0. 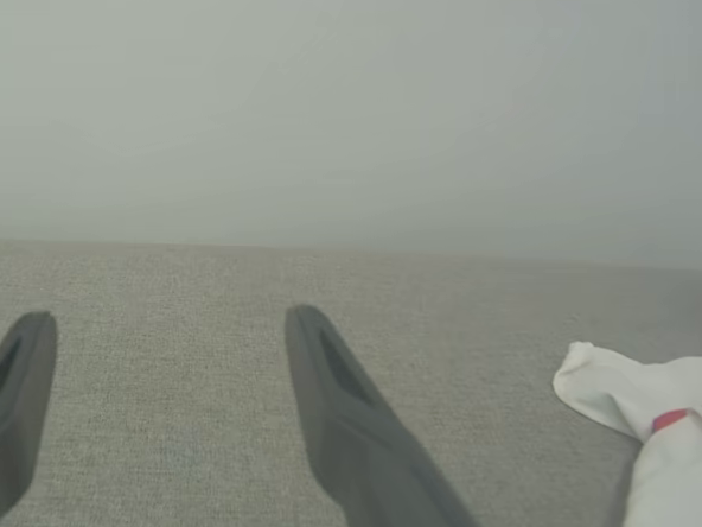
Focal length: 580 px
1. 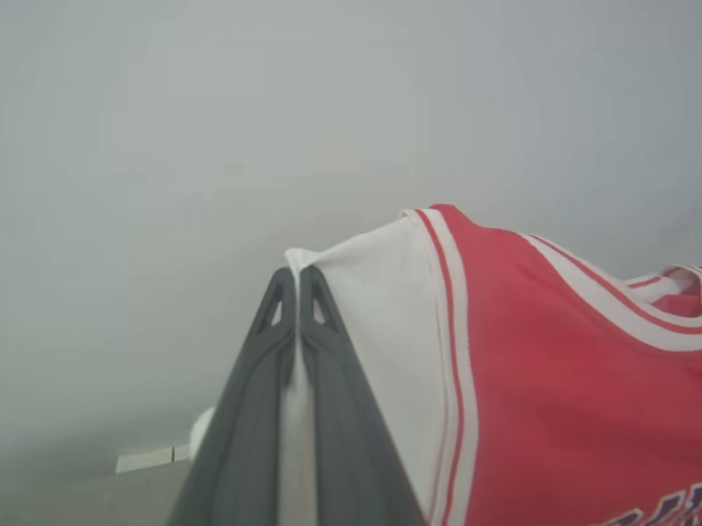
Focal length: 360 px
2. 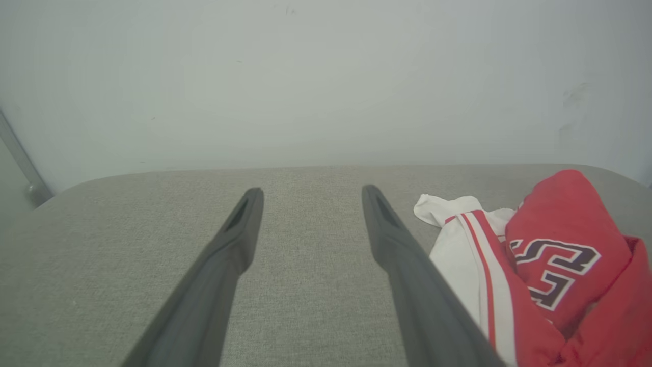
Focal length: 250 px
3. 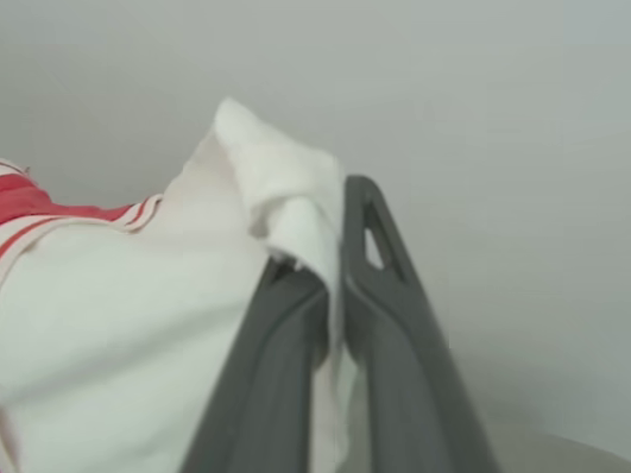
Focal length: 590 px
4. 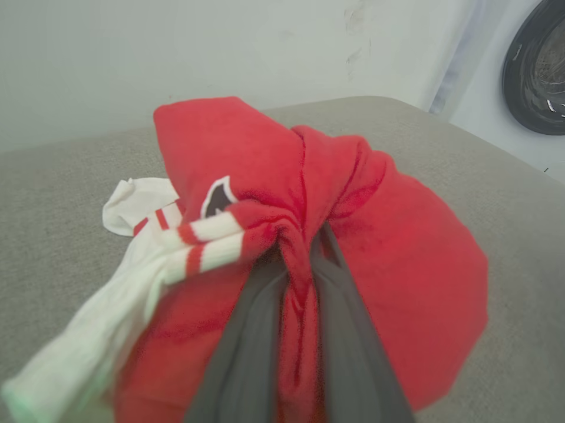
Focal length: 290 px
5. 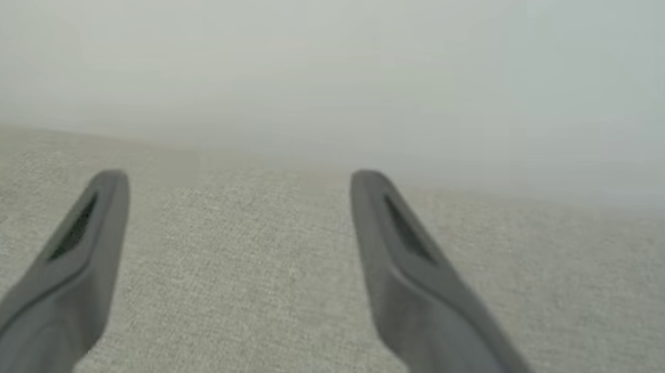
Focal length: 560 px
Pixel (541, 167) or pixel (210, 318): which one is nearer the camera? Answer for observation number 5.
pixel (210, 318)
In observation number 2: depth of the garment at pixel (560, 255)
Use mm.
177mm
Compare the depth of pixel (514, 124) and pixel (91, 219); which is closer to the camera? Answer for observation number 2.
pixel (91, 219)
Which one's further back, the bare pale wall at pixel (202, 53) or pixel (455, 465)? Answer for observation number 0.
the bare pale wall at pixel (202, 53)
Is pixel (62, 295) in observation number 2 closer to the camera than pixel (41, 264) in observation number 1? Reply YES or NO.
YES
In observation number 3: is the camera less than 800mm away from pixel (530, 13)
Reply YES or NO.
YES
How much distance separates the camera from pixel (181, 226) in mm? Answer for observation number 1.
378mm
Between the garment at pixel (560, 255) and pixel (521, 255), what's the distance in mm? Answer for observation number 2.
25mm
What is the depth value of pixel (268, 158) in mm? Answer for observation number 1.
365mm
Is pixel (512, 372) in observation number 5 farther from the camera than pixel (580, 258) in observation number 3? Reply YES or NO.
NO
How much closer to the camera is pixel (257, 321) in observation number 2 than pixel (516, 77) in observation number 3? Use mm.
224mm
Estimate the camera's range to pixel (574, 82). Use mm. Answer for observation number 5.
511mm
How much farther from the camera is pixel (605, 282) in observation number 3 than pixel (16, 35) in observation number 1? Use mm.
302mm
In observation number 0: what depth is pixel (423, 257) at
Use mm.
450mm
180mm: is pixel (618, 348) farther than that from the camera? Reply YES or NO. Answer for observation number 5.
YES
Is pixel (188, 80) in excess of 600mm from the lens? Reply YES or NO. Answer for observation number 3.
NO
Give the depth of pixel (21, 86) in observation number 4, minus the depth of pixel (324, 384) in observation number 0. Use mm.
307mm
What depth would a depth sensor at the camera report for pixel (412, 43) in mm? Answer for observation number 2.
529mm
